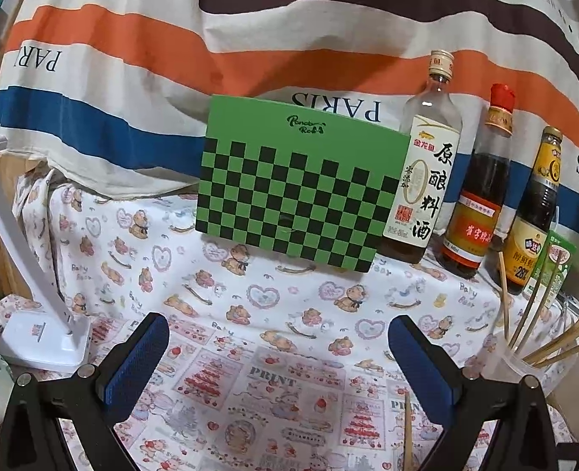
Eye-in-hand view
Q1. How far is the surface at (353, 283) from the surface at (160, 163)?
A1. My estimate is 27.2 cm.

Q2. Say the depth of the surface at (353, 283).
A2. 27.0 cm from the camera.

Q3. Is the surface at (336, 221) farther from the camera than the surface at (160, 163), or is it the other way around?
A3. Probably the surface at (160, 163).

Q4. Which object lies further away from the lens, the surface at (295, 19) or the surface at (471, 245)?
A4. That's the surface at (471, 245).

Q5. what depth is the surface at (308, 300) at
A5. Somewhere near 28.1 cm.

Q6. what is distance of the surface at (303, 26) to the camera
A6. It's roughly 21.6 cm from the lens.

